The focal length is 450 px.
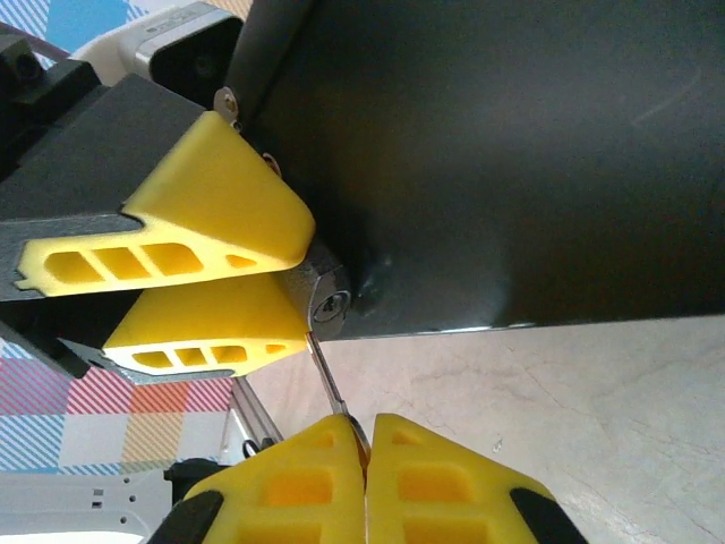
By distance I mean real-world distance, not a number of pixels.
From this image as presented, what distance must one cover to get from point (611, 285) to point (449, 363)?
258mm

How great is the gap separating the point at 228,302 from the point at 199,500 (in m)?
0.06

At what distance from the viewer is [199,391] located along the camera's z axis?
76.9 centimetres

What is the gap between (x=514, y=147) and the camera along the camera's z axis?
70 mm

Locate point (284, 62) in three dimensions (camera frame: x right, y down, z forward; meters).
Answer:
(-0.016, -0.047, 0.098)

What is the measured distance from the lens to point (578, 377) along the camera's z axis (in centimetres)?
23.2

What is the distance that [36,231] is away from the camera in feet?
0.30

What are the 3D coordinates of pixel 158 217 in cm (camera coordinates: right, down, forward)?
(-4.0, -1.1, 9.0)

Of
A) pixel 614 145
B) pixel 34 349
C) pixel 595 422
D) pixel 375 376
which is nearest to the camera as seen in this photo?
pixel 614 145

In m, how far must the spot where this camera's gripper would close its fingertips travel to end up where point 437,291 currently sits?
0.04

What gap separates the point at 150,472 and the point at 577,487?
0.39m

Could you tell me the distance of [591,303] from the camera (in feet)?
0.24

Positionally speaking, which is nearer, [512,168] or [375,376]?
[512,168]

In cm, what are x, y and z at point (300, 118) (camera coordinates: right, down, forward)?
(-1.3, -3.7, 10.5)

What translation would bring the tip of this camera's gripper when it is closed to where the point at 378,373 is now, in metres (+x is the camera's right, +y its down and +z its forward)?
(0.018, 0.053, 0.302)

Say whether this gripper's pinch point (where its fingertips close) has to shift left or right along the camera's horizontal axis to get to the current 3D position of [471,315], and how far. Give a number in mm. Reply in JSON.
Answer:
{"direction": "right", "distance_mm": 23}

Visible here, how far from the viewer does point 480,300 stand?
9.1 cm

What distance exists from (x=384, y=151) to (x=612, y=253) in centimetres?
4.6

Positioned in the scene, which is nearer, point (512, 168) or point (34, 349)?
point (512, 168)

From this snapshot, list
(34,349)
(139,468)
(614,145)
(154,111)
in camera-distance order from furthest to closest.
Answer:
(139,468) > (34,349) > (154,111) > (614,145)

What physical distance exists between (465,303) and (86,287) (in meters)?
0.09

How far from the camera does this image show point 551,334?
9.84 inches

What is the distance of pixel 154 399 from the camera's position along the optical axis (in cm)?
73.7

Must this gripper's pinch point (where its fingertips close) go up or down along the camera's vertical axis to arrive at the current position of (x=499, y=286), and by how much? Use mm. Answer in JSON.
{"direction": "up", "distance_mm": 33}

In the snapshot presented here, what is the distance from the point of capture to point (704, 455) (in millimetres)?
180

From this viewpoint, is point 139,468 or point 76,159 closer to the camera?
point 76,159

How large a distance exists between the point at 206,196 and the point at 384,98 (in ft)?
0.14
